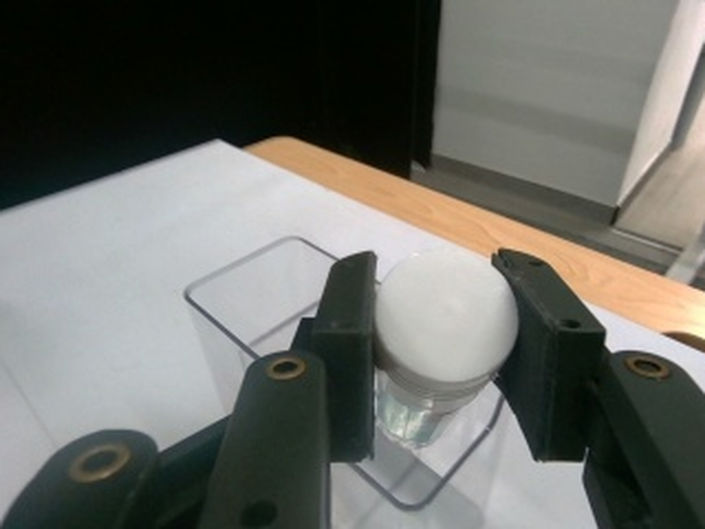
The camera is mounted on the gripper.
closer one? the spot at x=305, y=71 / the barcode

Not in view.

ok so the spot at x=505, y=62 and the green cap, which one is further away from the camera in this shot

No green cap visible.

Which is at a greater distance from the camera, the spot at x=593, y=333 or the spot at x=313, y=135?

The spot at x=313, y=135.

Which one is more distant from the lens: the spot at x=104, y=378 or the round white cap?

The spot at x=104, y=378.

